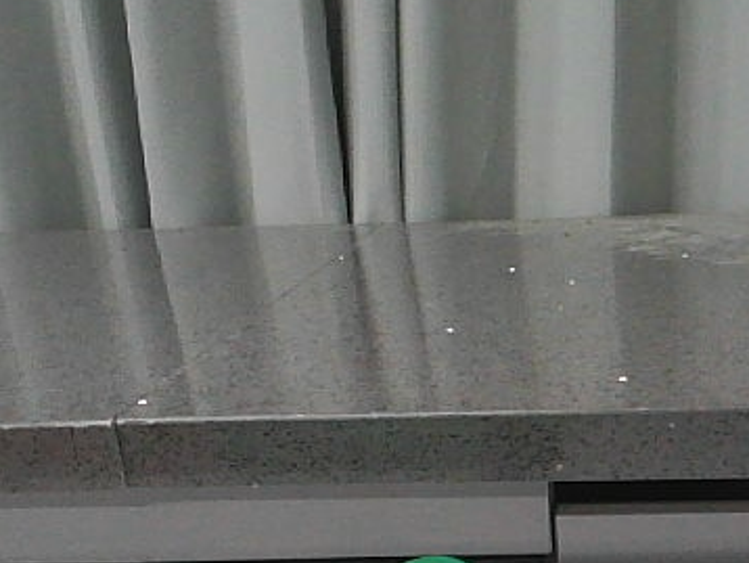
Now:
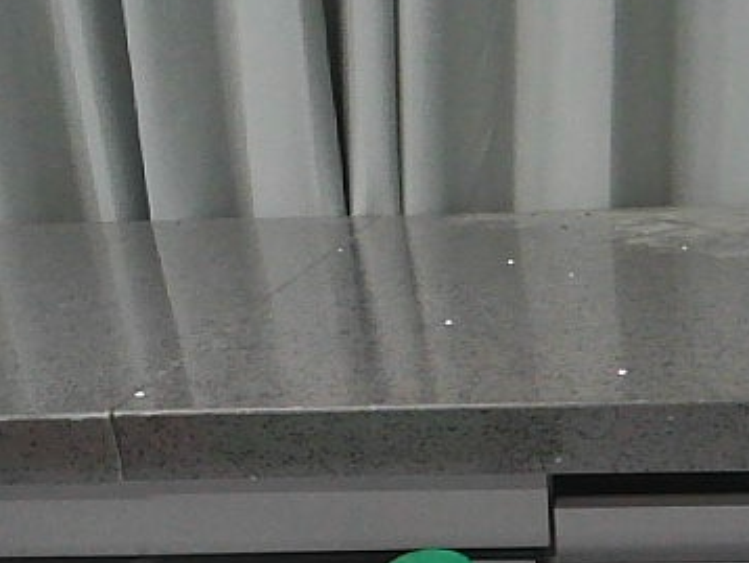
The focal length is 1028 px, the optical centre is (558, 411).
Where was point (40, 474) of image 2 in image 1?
[43, 481]
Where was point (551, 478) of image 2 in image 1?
[552, 485]
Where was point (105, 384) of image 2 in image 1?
[108, 391]
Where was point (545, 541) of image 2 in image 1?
[546, 548]
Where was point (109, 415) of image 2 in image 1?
[112, 423]
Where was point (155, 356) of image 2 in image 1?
[158, 364]
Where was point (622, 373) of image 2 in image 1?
[623, 380]
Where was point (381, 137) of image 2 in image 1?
[383, 145]
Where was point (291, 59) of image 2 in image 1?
[293, 68]
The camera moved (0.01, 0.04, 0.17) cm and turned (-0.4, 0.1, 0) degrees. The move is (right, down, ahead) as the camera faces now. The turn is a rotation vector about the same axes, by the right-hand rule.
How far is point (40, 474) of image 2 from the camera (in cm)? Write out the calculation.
Same point in image 1: (43, 481)
Lens distortion: small
Corrected for the turn = (43, 481) rotated by (0.4, -0.1, 0) degrees = (41, 474)
Parallax in x = 41 − 40 = 1 px, too small to triangulate
Depth ≈ 55.2 cm
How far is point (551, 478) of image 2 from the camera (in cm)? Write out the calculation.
Same point in image 1: (552, 485)
Lens distortion: small
Corrected for the turn = (552, 485) rotated by (0.4, -0.1, 0) degrees = (550, 478)
Parallax in x = 550 − 551 = -1 px, too small to triangulate
Depth ≈ 55.8 cm
